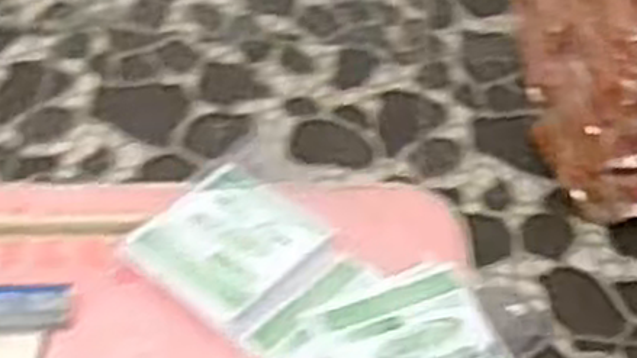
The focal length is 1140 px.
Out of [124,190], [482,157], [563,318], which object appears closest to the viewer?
[124,190]

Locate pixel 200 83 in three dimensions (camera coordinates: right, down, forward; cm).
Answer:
(-12.1, -9.9, 120.8)

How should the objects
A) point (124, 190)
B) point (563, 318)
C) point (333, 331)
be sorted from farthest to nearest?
1. point (563, 318)
2. point (124, 190)
3. point (333, 331)

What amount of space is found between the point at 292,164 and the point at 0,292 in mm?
468

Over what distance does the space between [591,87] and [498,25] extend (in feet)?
0.913

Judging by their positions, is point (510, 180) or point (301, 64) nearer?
point (510, 180)

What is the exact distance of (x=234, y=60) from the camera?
1237 millimetres

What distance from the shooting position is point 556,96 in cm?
112.6

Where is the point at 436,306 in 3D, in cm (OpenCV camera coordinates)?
(7.0, 7.6, 67.4)

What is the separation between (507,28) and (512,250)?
0.334m

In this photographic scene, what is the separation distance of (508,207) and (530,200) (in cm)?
2.3

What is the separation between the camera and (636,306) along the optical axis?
3.324 feet

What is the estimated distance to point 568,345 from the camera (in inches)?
38.75

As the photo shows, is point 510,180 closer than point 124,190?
No

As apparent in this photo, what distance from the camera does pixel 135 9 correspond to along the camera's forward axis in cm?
129.1

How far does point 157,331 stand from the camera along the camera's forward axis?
668mm

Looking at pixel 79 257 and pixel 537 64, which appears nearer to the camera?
pixel 79 257

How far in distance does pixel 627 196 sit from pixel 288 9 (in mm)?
458

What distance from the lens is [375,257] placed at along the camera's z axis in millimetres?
704

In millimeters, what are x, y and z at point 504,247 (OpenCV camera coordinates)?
(176, 64, 1070)

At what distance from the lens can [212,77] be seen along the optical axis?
47.77 inches

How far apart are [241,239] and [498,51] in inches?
24.11

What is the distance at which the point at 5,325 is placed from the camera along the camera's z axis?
2.205 feet
